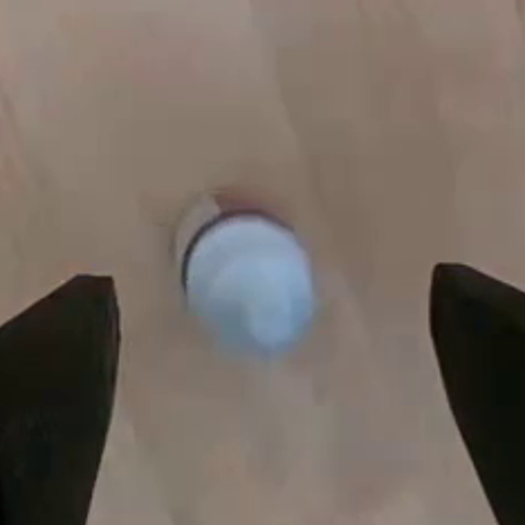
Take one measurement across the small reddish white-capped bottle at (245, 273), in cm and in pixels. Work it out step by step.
True size ≈ 1.7 cm
Opposite edges: (200, 316), (290, 232)
Size in the image = √((290 - 200)² + (316 - 232)²) = 123 px
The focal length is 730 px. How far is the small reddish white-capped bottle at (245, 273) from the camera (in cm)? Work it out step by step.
Distance = focal length · true size / size in the image = 730 · 1.7 / 123 = 10.1 cm
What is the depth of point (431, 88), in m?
0.13
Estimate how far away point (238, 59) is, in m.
0.13
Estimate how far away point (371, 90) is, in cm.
13.1
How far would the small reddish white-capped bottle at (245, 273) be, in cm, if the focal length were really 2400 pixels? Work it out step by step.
Distance = focal length · true size / size in the image = 2400 · 1.7 / 123 = 33.2 cm
